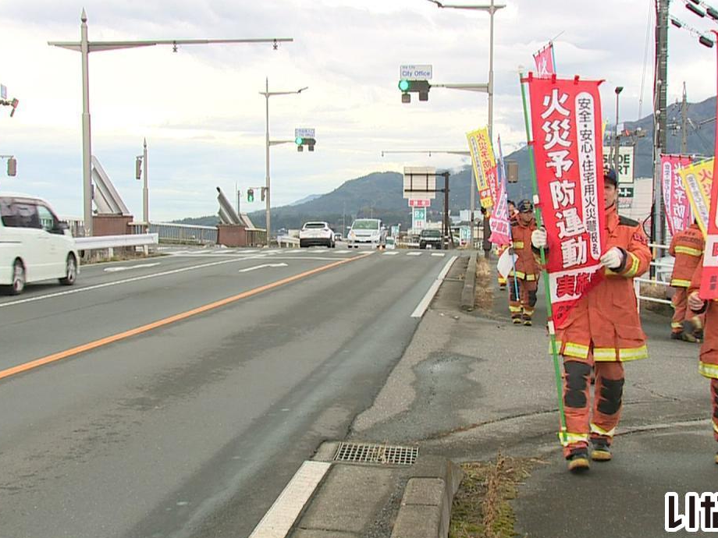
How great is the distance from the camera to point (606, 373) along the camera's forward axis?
5.05 metres

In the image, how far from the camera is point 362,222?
45.2 m

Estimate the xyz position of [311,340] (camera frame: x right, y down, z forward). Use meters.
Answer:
(-0.60, 0.91, 10.28)

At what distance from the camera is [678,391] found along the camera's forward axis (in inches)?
301

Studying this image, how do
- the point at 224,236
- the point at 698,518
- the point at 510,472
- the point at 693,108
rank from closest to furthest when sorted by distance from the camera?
the point at 698,518
the point at 510,472
the point at 224,236
the point at 693,108

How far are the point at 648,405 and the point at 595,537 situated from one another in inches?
132

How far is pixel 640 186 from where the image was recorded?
6135 cm

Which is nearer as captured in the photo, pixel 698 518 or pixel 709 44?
pixel 698 518

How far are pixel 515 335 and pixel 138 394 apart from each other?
5634 millimetres

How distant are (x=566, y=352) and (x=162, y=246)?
32.6 meters

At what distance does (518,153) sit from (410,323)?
9.86 metres

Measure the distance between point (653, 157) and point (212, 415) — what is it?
45.4ft

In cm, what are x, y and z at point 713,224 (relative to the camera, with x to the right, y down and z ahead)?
(217, -27, 489)

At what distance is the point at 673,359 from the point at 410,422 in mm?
4400

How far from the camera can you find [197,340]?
10.1 meters

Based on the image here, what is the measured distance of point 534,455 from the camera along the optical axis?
5478mm

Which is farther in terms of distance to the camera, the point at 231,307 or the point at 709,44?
the point at 231,307

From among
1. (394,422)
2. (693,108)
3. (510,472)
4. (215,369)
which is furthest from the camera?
(693,108)

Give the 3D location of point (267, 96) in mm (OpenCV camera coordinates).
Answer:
(-5593, -10555, 49423)

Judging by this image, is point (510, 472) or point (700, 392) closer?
point (510, 472)

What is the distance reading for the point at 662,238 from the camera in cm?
1910

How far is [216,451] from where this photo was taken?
573 centimetres

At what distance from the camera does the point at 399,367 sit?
28.4 ft
